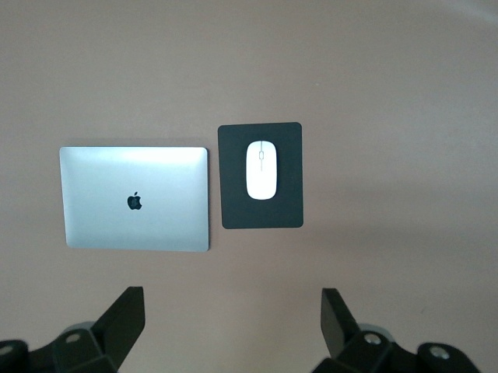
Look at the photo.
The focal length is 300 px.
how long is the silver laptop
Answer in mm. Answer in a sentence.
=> I'd put the silver laptop at 304 millimetres.
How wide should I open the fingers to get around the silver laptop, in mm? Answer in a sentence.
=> I'd put it at 210 millimetres.
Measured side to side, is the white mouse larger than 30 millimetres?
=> yes
